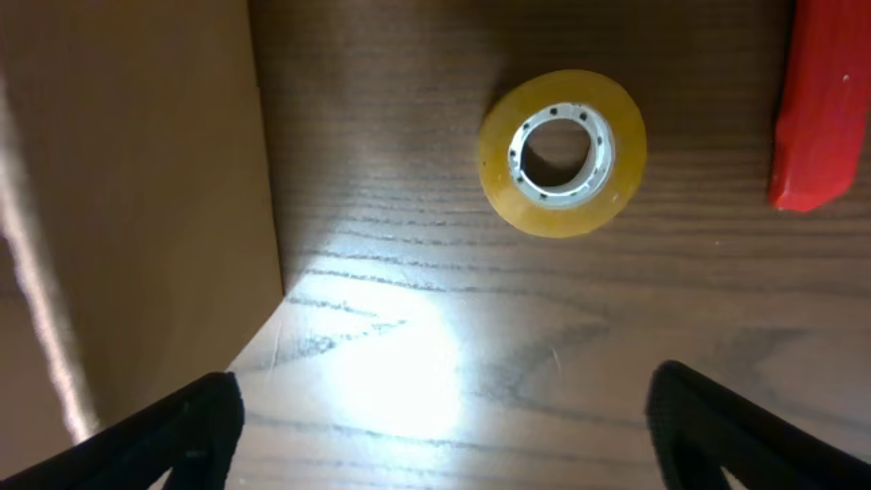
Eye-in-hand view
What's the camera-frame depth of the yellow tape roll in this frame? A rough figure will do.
15 centimeters
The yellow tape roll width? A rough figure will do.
5 centimeters
